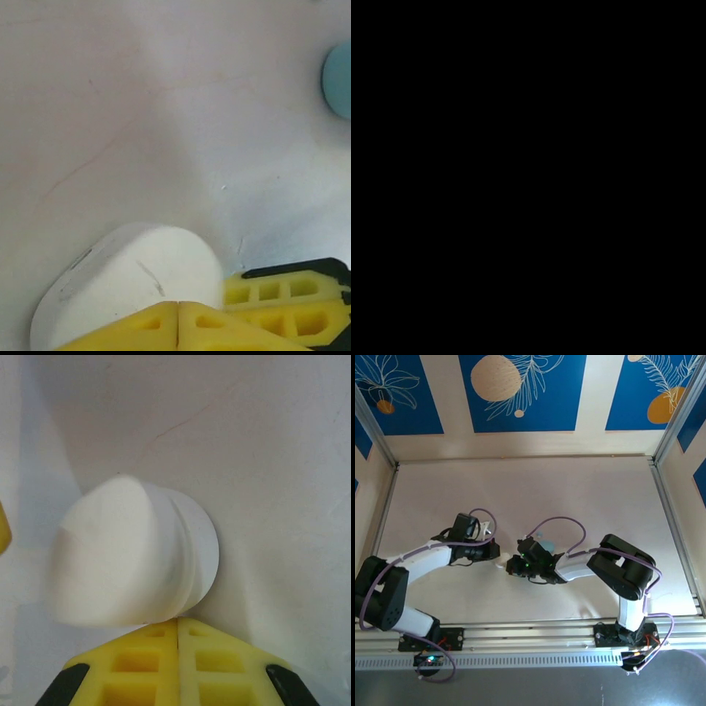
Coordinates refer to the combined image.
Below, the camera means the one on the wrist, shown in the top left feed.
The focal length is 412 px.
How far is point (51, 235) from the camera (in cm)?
12.5
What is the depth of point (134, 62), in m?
0.14
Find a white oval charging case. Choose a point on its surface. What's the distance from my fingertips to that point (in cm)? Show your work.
Where the fingertips would meet: pixel (178, 323), depth ≈ 9.4 cm
White oval charging case: pixel (131, 275), depth ≈ 11.1 cm
Forward = object depth - fingertip depth = 11.1 - 9.4 = 1.7 cm
Right of the fingertips ≈ -1.3 cm
Down from the fingertips ≈ -0.7 cm
Total distance = sqrt(forward^2 + right^2 + down^2) = sqrt(1.7^2 + (-1.3)^2 + (-0.7)^2) = 2.3 cm
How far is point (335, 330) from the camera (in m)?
0.12
